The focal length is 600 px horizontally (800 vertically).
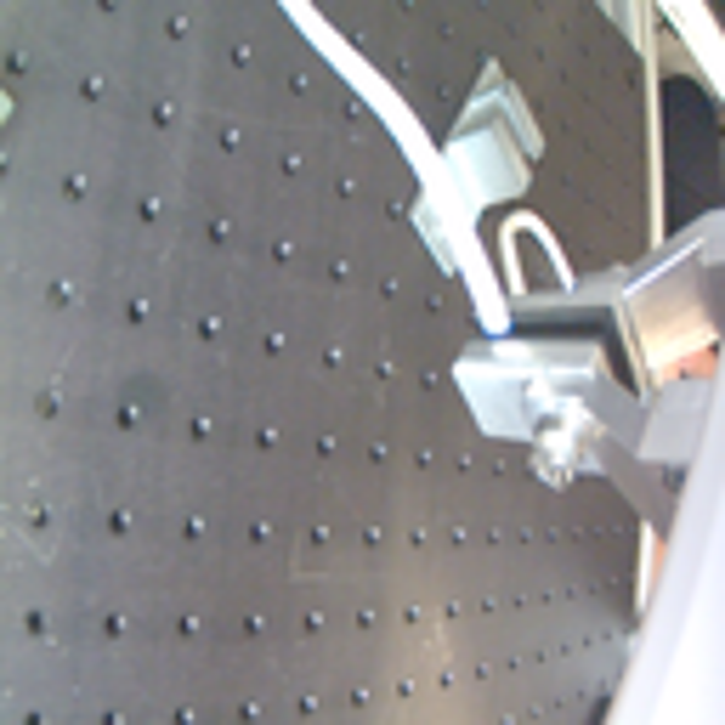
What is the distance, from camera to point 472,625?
26.5 cm

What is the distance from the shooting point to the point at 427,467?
9.81 inches

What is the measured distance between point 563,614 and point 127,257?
0.861 ft

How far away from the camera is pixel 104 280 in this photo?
0.562 feet

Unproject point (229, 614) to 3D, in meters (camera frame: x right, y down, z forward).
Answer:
(-0.044, 0.063, 0.194)

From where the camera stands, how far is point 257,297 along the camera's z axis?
20.3 cm

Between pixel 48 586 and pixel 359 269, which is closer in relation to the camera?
pixel 48 586

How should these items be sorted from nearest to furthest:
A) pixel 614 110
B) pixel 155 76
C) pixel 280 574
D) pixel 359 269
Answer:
1. pixel 155 76
2. pixel 280 574
3. pixel 359 269
4. pixel 614 110

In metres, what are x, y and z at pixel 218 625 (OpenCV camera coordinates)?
(-0.047, 0.065, 0.191)

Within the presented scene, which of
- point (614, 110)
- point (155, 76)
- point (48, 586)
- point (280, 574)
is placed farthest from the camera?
point (614, 110)

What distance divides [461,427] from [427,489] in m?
0.028

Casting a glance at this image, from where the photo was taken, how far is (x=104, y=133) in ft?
0.560

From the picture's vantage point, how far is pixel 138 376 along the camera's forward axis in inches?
6.99

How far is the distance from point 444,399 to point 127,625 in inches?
5.73

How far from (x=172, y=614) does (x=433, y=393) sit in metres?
0.126

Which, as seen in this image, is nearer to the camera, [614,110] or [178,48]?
[178,48]

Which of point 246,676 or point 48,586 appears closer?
point 48,586

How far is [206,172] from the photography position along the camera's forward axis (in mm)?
192

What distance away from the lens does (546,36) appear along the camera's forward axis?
0.313 m

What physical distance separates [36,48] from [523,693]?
0.994ft

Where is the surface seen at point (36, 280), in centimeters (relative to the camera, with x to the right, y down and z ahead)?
(-9.4, -1.9, 15.9)

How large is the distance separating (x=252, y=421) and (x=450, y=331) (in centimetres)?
9.8

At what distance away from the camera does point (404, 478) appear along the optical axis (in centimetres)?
24.1
